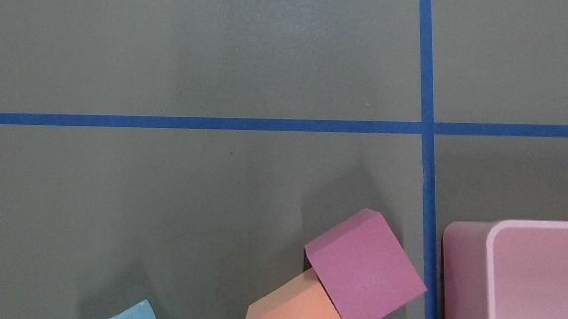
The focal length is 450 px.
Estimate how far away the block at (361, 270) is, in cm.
31.0
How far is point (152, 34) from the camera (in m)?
0.411
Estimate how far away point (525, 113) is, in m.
0.384
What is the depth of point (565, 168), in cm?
37.7
